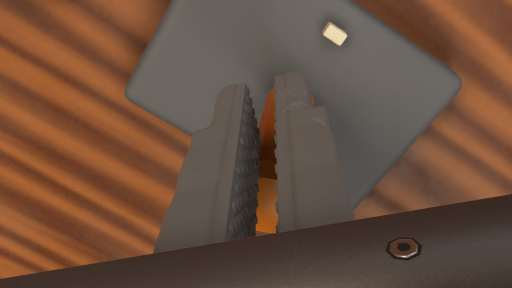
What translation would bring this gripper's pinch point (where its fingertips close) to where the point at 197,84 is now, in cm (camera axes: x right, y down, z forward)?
(-3.3, -1.5, 5.1)

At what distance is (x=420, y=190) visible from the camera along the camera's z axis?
0.285m

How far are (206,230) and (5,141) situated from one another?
22.4cm

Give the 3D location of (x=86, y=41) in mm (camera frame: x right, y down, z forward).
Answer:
(-87, -53, 250)

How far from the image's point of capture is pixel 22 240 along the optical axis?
1.022 feet

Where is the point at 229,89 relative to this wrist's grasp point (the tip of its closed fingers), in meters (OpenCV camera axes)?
(-0.014, -0.006, -0.010)

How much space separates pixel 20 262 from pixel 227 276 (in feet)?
0.976

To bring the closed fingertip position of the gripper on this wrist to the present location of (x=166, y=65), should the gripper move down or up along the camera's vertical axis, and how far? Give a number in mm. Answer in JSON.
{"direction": "up", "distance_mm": 24}

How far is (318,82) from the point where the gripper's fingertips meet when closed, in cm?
5.7

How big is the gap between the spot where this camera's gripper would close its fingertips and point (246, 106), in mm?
23

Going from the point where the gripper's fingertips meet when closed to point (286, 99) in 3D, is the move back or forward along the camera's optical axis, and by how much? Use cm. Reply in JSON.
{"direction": "back", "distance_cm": 3.0}

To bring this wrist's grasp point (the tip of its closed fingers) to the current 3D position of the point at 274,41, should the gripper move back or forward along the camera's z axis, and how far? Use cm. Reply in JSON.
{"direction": "forward", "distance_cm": 4.0}

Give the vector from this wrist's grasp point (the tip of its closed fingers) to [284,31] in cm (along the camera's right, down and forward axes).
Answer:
(0.9, -3.8, 3.7)

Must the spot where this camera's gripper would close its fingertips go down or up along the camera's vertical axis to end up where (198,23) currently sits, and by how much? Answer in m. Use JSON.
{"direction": "up", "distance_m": 0.041}

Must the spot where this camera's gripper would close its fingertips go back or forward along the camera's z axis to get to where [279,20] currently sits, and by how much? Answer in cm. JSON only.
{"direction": "forward", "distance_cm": 3.5}

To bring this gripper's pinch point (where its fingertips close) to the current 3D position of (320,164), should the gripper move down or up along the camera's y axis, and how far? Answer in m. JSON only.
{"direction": "down", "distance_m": 0.019}

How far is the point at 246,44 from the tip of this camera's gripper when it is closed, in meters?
0.053

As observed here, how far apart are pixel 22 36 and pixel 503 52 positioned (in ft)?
0.808

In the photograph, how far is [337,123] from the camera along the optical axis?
243 millimetres

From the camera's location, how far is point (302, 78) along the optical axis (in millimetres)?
170
